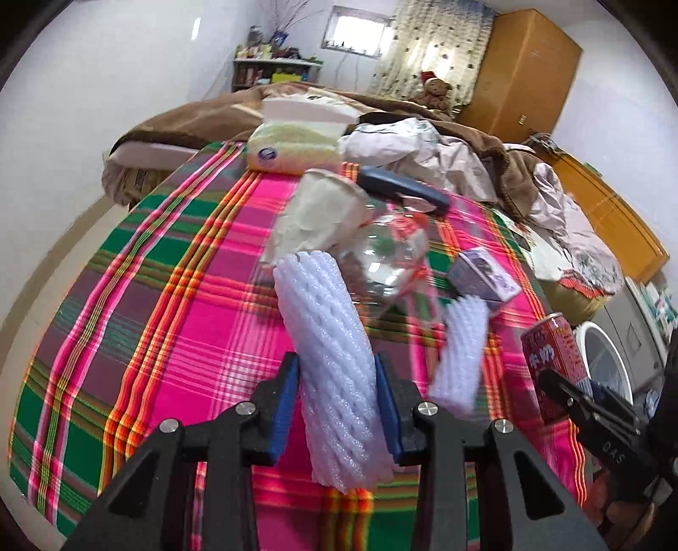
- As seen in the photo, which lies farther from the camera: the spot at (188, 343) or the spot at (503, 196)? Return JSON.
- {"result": "spot at (503, 196)"}
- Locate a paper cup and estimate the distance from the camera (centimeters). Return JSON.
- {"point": [326, 211], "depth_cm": 17.7}
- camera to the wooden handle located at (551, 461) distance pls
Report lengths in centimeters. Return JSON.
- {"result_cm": null}
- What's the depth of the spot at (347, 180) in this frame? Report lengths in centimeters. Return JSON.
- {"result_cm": 17.7}
